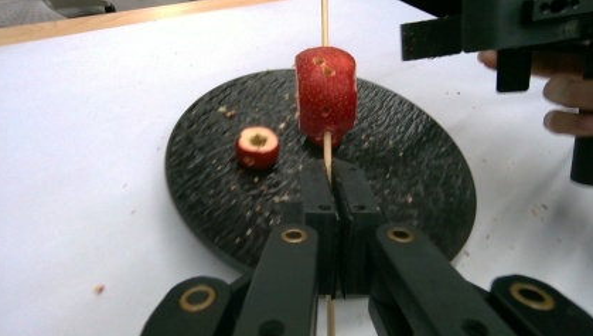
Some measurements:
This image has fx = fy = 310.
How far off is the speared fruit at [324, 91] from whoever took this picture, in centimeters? That's 8.3 cm.
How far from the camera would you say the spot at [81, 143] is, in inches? Around 8.7 in.
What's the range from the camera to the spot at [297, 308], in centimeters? 5.1 cm.
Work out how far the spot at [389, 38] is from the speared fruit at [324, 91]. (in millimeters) Close to 387 mm.
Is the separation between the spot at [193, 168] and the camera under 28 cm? Yes
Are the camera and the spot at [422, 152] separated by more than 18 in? No
